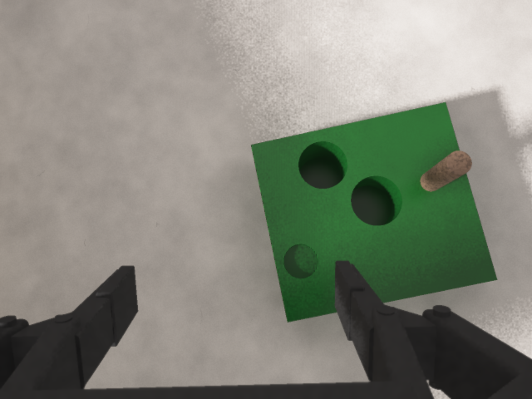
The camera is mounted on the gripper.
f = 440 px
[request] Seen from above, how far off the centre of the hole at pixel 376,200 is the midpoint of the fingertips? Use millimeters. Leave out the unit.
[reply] 90
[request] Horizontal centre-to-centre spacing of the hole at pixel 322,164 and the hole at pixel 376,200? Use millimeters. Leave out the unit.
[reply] 42
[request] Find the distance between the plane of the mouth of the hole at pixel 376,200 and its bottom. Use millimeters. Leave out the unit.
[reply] 35
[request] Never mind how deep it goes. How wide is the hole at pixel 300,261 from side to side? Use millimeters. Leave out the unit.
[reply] 22
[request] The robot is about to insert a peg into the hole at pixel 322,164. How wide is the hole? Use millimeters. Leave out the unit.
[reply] 33
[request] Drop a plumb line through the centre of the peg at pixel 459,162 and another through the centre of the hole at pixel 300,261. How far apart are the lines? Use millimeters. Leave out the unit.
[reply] 99
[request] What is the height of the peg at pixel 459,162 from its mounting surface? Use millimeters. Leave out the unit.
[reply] 51
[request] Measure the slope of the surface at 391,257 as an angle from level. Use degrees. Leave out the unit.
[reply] 0
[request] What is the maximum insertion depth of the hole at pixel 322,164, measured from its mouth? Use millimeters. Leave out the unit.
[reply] 44
